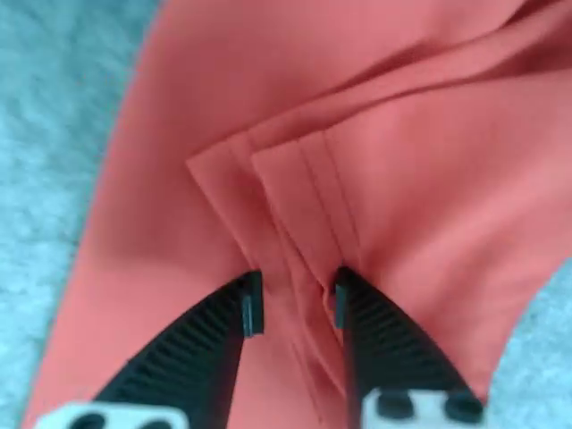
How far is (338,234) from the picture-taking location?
0.114 meters

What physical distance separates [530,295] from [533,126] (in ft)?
0.169

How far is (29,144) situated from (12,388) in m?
0.098

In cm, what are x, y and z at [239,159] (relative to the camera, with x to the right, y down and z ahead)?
(-1.2, -1.5, 10.5)

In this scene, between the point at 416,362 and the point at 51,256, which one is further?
the point at 51,256

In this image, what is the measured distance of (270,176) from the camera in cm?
10.6

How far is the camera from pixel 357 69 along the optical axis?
0.096 meters

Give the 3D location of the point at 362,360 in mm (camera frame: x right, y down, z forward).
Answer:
(17, 32, 88)

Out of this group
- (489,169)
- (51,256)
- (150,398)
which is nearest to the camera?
(150,398)

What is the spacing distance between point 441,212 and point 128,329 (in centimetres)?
10.3

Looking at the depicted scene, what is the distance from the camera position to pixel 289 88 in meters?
0.098

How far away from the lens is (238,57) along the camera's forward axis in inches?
3.74

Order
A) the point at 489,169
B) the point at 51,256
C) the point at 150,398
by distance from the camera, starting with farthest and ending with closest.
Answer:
the point at 51,256, the point at 489,169, the point at 150,398

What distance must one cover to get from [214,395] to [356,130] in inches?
2.73

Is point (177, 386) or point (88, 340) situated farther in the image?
point (88, 340)

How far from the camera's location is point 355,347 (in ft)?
0.304

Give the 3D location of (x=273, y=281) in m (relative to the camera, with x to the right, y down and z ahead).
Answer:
(-0.003, 0.020, 0.122)

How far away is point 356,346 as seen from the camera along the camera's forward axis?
0.093 m

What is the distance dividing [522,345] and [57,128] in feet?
0.542

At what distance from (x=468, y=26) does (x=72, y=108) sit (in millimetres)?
100

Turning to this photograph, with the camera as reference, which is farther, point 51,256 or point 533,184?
point 51,256

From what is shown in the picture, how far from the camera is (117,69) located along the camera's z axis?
4.08 inches

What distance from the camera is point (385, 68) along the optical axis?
97mm
